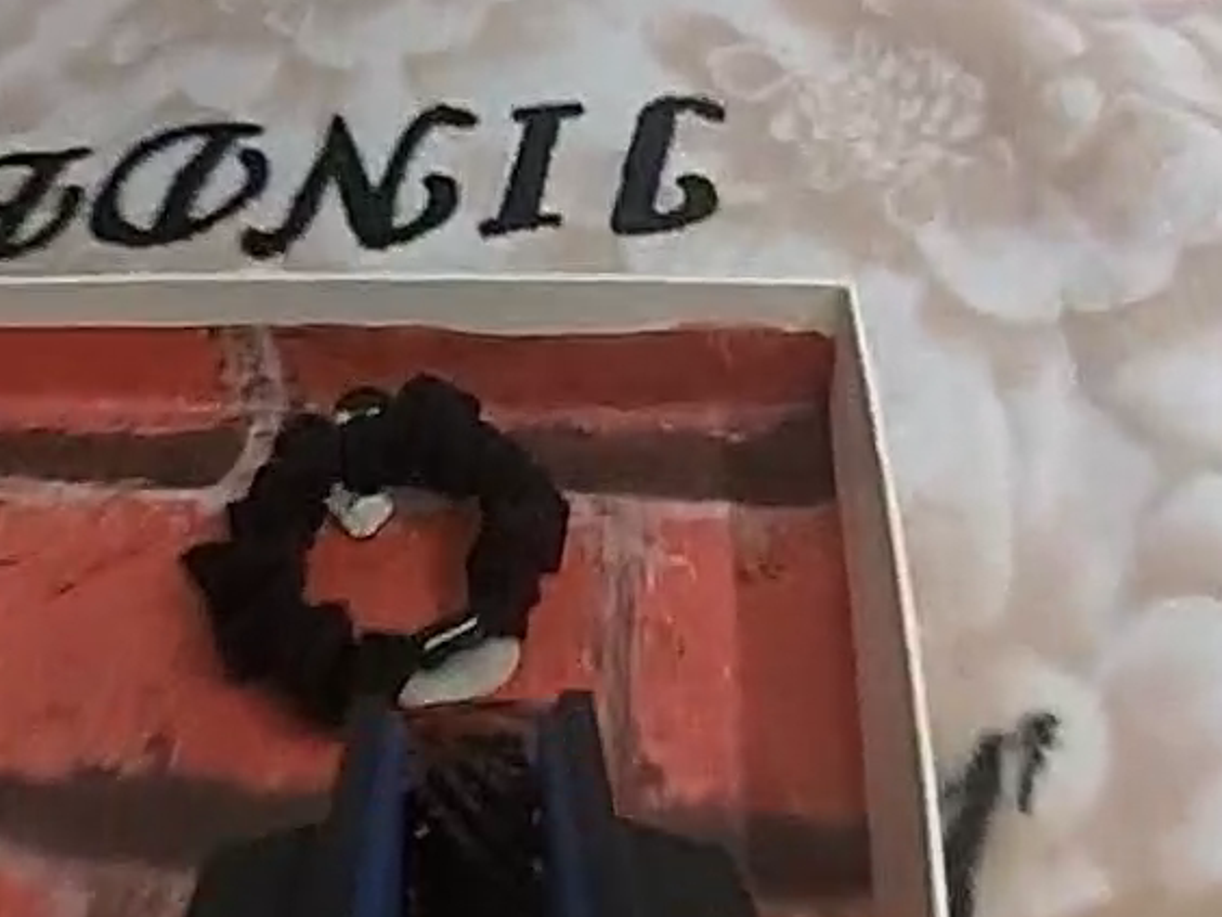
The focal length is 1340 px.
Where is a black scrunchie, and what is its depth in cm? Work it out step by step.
Location: (430, 432)
Opposite edges: (213, 625), (534, 462)
Size in the image = √((534 - 213)² + (625 - 462)²) = 360 px
Real size ≈ 6.5 cm
Depth = focal length · real size / size in the image = 1340 · 6.5 / 360 = 24.2 cm
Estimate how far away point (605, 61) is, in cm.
35.7
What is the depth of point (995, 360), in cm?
26.8
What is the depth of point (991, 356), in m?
0.269
